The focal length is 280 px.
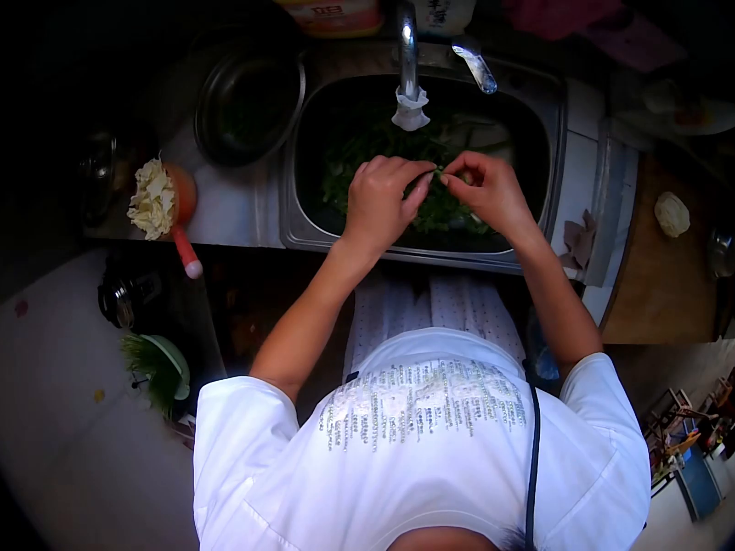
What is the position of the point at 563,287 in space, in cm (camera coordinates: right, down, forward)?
(22.3, 1.4, 26.8)

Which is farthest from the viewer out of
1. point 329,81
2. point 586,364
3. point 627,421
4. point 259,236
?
point 259,236

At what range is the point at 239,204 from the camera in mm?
549

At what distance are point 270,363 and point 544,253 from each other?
0.347 meters

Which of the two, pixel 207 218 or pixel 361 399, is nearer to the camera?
pixel 361 399

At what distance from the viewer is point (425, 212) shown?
0.573 metres

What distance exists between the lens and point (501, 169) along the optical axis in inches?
10.47

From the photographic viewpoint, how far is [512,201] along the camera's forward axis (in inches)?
10.35

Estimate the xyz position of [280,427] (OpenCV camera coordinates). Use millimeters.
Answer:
(-91, 154, 248)

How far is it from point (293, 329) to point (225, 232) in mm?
370

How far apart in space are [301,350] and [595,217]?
58.4 cm

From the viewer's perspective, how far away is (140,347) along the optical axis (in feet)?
2.803

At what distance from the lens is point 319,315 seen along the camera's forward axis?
329 millimetres

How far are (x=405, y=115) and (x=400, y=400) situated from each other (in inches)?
10.95

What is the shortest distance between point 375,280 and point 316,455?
0.540 meters

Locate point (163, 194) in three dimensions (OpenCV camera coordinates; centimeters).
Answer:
(-41.5, -16.2, 44.6)

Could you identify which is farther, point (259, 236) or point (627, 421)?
point (259, 236)

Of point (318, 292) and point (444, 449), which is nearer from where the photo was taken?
point (444, 449)

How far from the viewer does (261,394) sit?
0.907 ft

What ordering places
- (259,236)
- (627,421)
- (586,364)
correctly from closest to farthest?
(627,421), (586,364), (259,236)

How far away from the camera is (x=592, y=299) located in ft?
1.551

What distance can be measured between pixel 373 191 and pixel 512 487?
0.298 metres

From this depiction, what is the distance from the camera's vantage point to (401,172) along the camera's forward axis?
28.8cm
